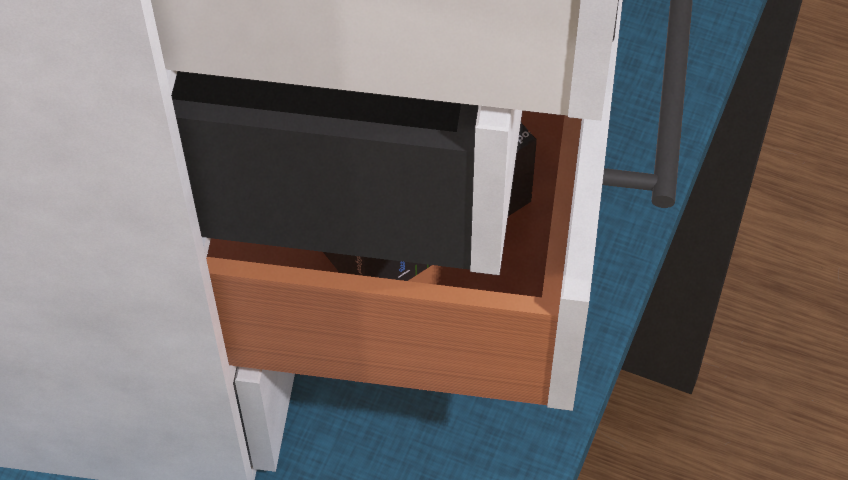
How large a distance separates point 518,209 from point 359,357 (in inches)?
4.80

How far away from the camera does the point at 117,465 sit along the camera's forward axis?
98.1 centimetres

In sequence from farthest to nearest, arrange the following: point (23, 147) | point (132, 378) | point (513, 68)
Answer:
1. point (132, 378)
2. point (23, 147)
3. point (513, 68)

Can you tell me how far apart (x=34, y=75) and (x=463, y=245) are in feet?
0.626

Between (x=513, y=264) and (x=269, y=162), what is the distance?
0.717 feet

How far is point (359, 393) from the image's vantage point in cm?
102.8

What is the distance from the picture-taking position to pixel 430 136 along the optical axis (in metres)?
0.704

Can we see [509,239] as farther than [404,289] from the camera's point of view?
Yes

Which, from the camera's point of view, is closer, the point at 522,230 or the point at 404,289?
the point at 404,289

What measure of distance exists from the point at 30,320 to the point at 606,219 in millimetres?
373

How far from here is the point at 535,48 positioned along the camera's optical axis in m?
0.639

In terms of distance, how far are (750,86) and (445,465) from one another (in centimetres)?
60.1

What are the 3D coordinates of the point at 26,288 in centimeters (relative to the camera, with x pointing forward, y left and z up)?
(81.7, 17.3, -2.1)

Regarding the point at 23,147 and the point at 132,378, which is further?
the point at 132,378

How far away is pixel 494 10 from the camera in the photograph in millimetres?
624

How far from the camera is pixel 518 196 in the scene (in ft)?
3.011

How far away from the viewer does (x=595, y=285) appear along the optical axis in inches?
41.76

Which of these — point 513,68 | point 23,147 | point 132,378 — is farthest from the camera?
point 132,378

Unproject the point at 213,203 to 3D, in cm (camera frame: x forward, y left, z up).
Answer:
(76.1, 8.6, 1.5)

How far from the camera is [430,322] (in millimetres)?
824

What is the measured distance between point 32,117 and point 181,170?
6.0 centimetres

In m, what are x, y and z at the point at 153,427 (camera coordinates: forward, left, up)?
(0.931, 0.134, -0.093)

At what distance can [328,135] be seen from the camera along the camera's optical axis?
0.705 metres
